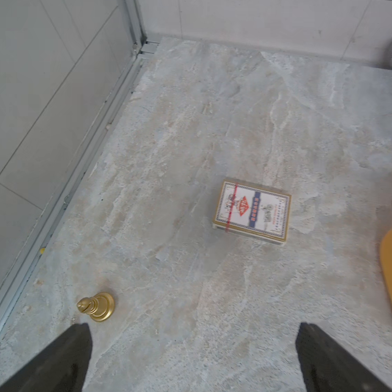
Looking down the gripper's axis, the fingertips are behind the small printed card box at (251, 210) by 17.8 centimetres.
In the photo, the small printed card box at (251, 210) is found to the right of the gripper.
